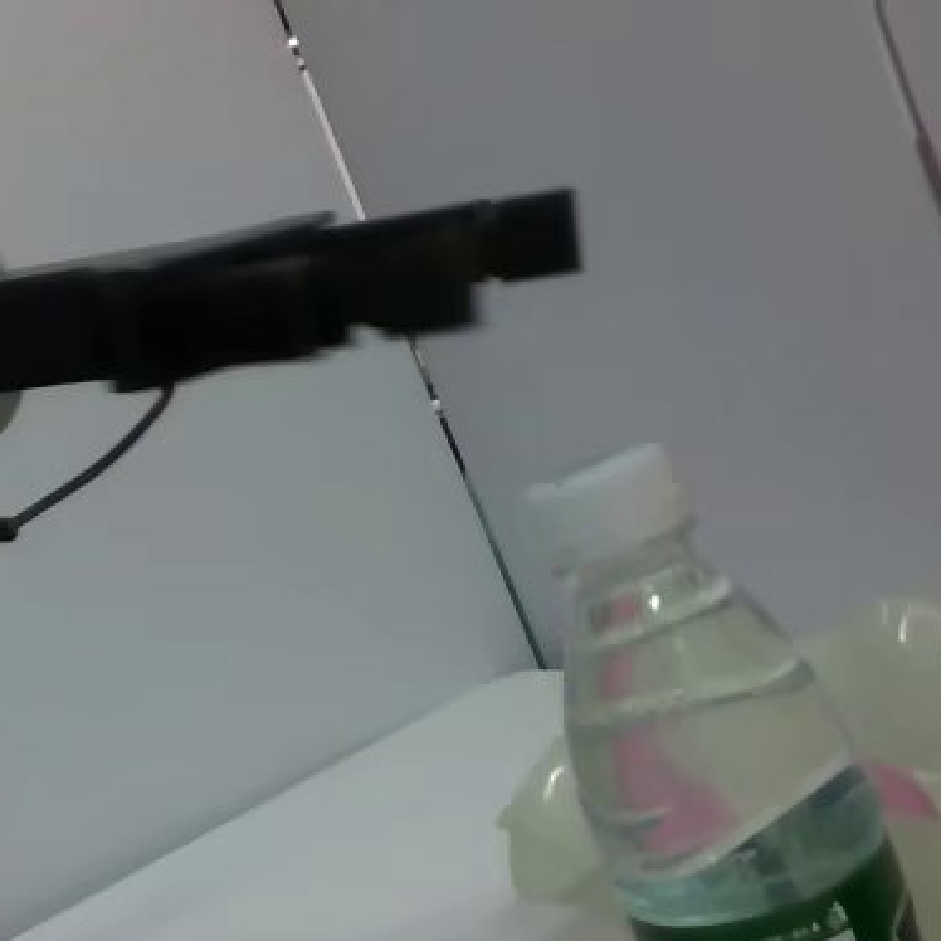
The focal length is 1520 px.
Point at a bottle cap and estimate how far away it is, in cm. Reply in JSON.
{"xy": [612, 504], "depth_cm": 32.0}
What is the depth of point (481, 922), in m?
0.60
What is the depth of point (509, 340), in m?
0.83
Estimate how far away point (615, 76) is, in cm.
67.3
